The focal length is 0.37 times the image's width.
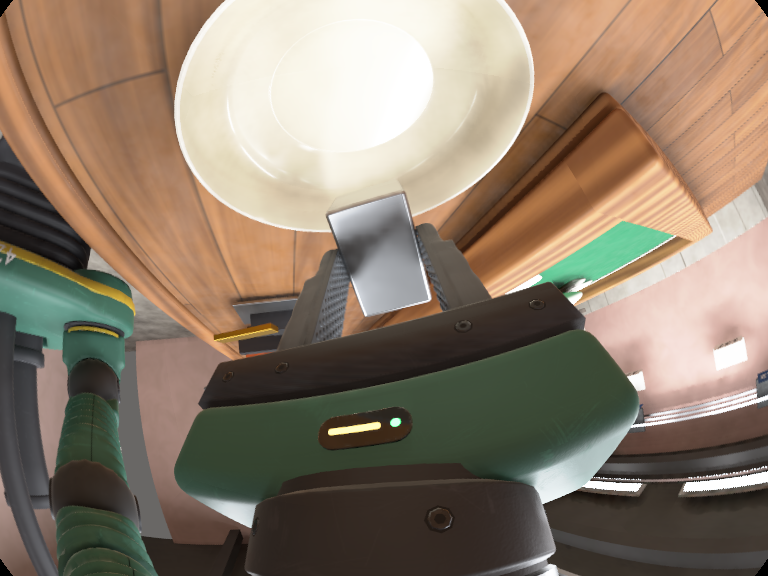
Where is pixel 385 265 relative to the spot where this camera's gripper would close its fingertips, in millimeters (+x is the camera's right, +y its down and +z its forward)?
(3, 9, -5)

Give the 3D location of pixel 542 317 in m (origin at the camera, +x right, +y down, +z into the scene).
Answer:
(0.039, 0.007, 0.062)

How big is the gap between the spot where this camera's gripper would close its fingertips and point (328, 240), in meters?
0.266

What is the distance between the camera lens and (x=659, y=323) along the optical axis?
93.44 inches

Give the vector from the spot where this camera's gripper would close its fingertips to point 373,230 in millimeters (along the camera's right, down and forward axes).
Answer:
(-5, -12, -17)

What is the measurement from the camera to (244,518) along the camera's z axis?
0.171 ft

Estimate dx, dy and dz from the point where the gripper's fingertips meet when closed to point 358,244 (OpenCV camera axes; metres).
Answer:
(-0.014, -0.004, -0.012)

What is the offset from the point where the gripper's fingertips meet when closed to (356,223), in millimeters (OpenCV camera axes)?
(-15, -15, -19)

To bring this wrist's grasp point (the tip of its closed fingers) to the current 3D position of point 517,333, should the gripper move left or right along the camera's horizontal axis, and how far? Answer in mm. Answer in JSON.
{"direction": "right", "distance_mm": 33}

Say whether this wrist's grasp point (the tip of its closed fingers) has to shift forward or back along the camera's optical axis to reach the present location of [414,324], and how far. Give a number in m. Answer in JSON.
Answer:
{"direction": "back", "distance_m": 0.110}

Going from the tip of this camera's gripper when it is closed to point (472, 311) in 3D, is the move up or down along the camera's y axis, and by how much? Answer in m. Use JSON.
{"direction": "down", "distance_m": 0.029}

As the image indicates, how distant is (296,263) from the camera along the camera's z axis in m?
0.478

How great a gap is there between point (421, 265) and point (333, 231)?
0.060 metres

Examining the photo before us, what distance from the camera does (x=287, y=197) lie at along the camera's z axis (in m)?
0.259

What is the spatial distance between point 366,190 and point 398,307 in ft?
0.276

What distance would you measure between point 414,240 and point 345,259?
1.76 inches

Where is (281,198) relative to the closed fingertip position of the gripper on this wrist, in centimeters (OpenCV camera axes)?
(-9.8, -6.4, 7.0)

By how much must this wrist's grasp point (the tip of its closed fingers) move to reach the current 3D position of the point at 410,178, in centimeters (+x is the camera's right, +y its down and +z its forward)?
(3.0, -9.4, 10.1)

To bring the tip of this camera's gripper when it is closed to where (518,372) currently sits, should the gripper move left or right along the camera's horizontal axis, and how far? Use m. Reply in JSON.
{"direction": "right", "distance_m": 0.028}

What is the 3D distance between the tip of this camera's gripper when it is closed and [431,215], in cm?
26.9
